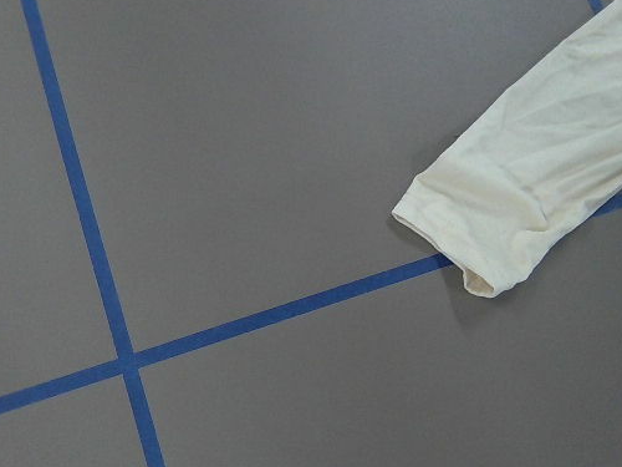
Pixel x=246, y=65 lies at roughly 0.408 m from the camera.
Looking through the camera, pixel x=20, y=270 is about 0.367 m away.
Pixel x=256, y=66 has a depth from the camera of 0.409 m.
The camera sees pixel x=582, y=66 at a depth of 0.426 m.
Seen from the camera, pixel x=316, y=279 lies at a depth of 0.382 m.
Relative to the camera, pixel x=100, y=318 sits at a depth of 0.365 m.
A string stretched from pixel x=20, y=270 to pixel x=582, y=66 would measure 0.415 m.
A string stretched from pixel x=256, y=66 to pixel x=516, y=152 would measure 0.192 m.
